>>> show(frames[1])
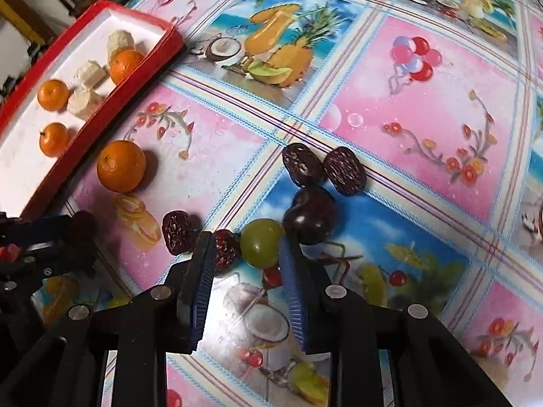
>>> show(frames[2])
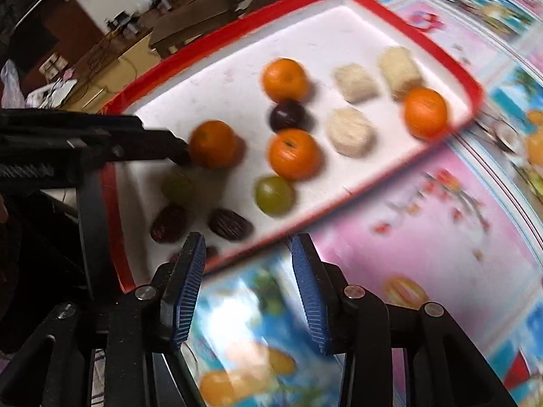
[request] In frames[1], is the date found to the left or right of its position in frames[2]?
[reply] right
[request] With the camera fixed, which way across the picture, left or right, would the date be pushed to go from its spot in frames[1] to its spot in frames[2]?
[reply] left
